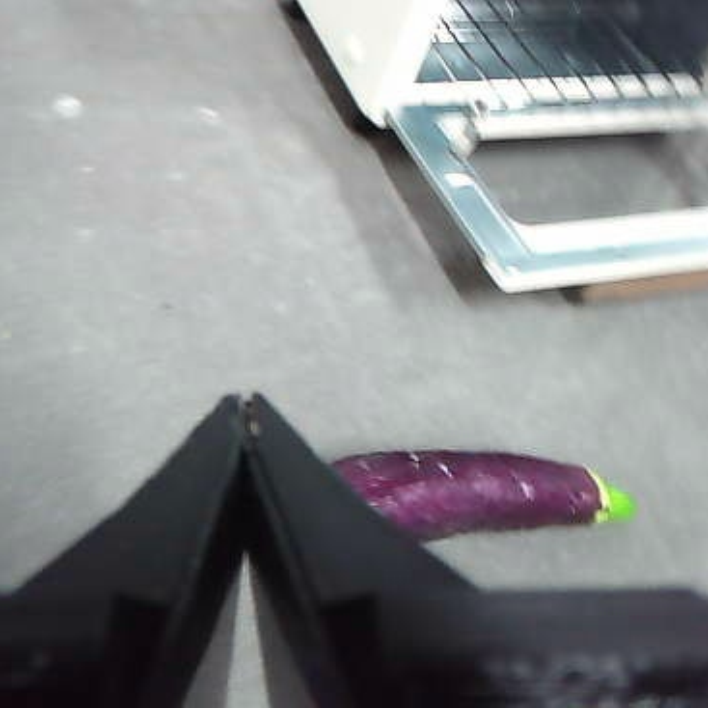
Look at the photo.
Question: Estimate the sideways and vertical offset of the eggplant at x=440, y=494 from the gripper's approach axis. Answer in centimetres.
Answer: right 8.4 and down 16.1

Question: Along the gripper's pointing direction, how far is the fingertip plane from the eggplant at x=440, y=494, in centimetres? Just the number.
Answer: 21.1

